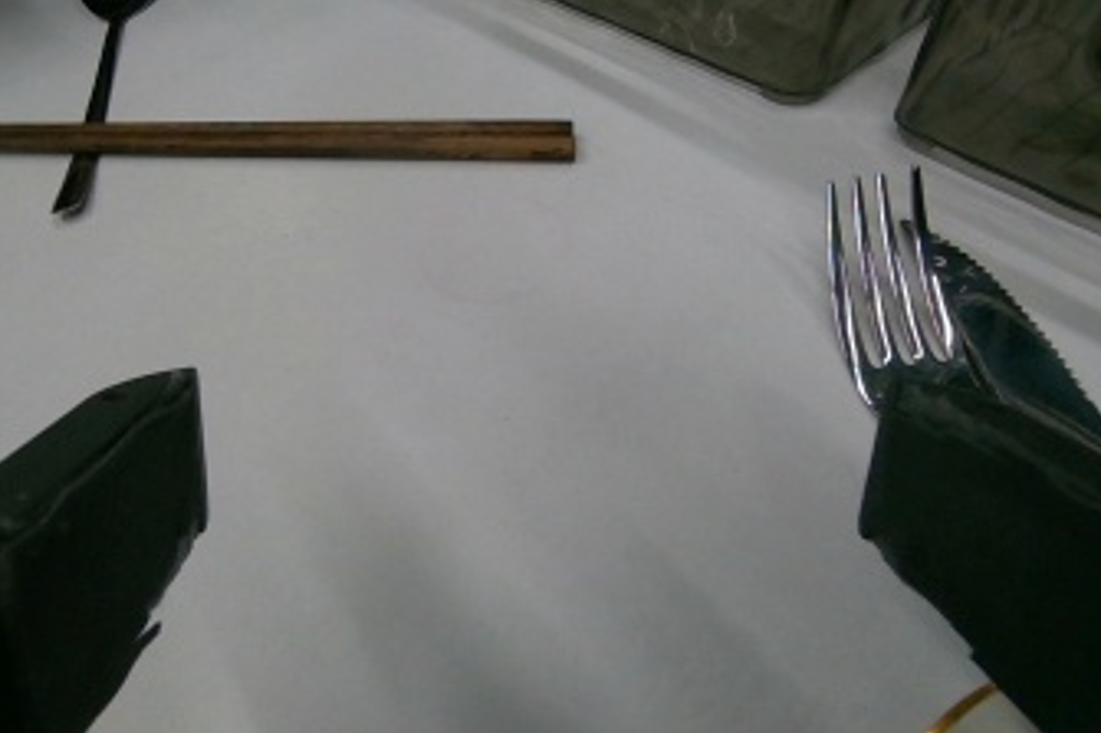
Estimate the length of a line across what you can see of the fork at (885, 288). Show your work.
Real span: about 2.3 cm
Endpoints: (832, 303), (934, 276)
Apparent span = sqrt((934 - 832)^2 + (303 - 276)^2) = 106 px
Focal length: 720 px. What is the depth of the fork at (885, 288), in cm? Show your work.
Depth = focal length * real span / apparent span = 720 * 2.3 / 106 = 15.6 cm
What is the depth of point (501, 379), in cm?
16.1
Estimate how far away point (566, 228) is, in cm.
18.8
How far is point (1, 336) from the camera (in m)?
0.20
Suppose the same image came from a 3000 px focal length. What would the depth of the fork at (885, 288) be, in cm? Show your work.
Depth = focal length * real span / apparent span = 3000 * 2.3 / 106 = 65.1 cm
